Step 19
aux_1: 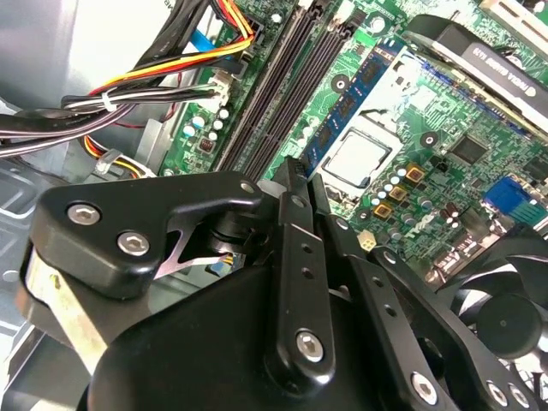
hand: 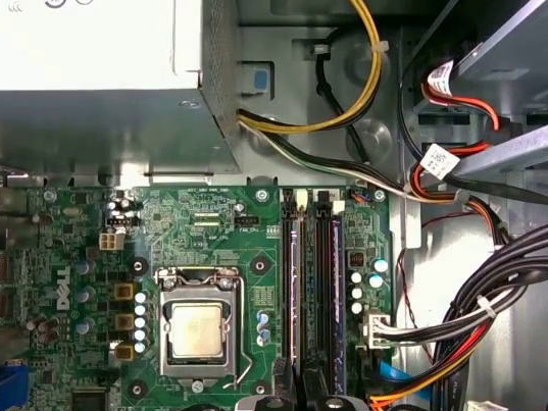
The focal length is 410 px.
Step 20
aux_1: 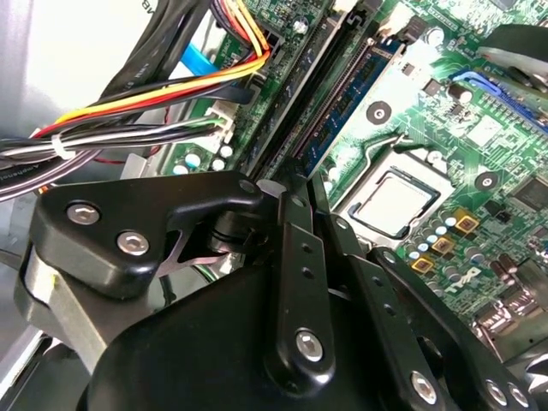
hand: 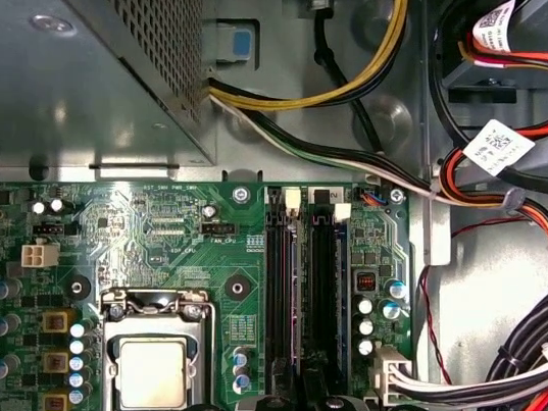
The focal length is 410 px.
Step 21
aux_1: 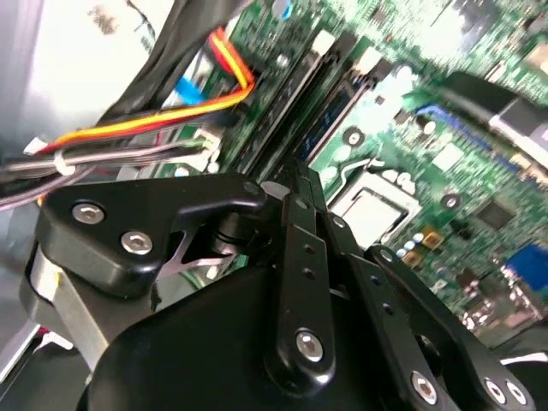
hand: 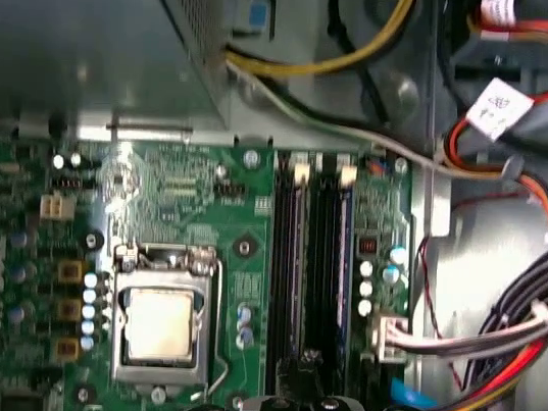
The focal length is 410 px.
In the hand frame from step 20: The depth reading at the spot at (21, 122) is 12.0 centimetres.
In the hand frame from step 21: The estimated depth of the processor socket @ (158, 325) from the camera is 18.8 centimetres.
